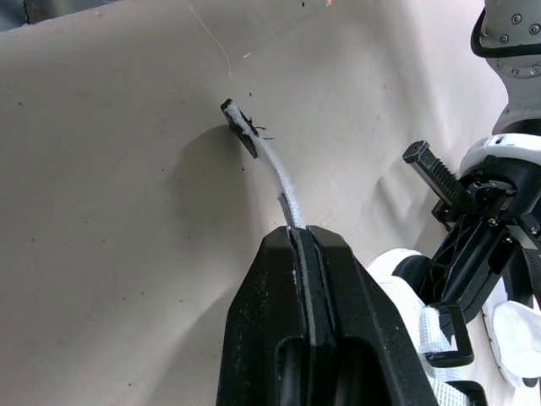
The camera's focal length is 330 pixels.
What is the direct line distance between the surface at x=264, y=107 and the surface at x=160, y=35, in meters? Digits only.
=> 0.045
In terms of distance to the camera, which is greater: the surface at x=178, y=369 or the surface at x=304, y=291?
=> surface at x=178, y=369
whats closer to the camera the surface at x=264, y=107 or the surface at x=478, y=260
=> surface at x=264, y=107
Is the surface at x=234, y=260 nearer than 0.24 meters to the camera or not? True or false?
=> true
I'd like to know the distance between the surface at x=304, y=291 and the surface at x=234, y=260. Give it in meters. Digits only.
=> 0.051
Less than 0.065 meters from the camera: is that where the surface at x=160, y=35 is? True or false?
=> false
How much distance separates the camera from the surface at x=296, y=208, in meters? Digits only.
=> 0.108
